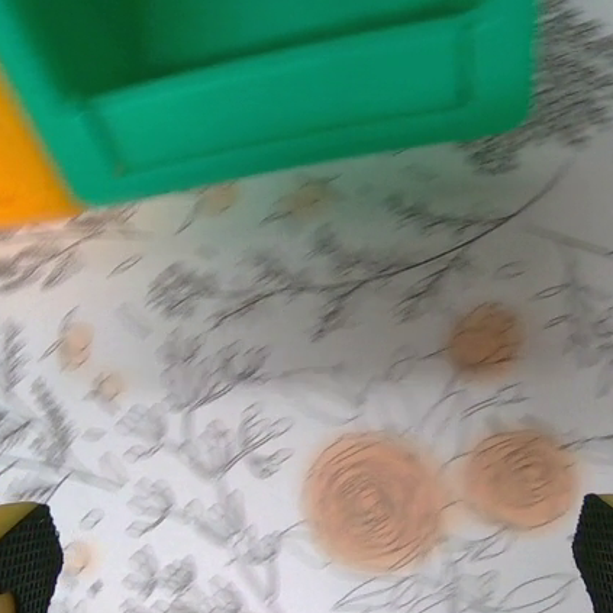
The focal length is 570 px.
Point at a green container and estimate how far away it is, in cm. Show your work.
Pixel: (184, 86)
Edge pixels: (12, 84), (529, 84)
Size in the image = 529 - 12 = 517 px
Actual size ≈ 12.0 cm
Depth = focal length * actual size / size in the image = 570 * 12.0 / 517 = 13.2 cm
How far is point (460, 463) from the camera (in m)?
0.16
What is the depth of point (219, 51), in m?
0.18
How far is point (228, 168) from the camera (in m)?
0.15
